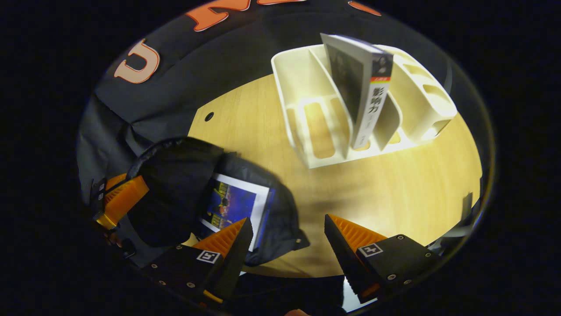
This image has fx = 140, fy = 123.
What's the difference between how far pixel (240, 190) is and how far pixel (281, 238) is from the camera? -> about 2 inches
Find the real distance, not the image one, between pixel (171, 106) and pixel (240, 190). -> about 20 inches
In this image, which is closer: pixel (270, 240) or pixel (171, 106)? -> pixel (270, 240)
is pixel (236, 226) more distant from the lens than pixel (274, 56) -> no
